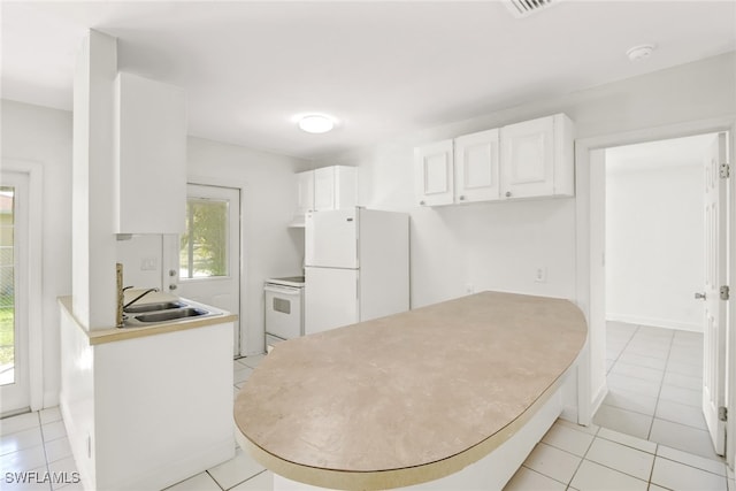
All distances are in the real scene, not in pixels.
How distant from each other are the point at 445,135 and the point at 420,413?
9.61ft

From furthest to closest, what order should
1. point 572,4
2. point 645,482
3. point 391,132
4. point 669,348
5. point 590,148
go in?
point 669,348 > point 391,132 > point 590,148 > point 645,482 > point 572,4

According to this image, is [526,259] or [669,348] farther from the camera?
[669,348]

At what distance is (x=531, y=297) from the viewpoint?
2734mm

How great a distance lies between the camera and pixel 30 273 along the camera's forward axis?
282 centimetres

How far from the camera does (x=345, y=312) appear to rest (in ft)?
10.7

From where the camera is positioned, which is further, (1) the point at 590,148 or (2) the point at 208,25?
(1) the point at 590,148

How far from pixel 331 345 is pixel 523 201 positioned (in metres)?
2.14

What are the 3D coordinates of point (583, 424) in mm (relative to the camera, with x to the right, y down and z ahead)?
(1552, 1291, 2602)

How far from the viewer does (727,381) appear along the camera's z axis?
2.15 meters

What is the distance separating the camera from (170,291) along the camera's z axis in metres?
3.63

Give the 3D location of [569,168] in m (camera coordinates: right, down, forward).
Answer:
(1.41, -0.54, 2.52)

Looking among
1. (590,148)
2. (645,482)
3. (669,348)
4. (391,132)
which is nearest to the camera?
(645,482)

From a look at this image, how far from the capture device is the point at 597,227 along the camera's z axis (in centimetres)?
283

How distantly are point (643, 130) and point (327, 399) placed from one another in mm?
2621

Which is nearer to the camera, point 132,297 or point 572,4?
point 572,4

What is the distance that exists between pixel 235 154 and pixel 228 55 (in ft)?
6.70

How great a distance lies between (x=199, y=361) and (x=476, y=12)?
2356mm

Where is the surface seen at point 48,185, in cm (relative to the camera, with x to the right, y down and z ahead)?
(-254, -48, 288)

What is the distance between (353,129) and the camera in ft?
11.3

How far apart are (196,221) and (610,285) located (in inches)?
244

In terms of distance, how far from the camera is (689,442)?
2354 millimetres

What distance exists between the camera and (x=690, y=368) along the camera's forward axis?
364 cm
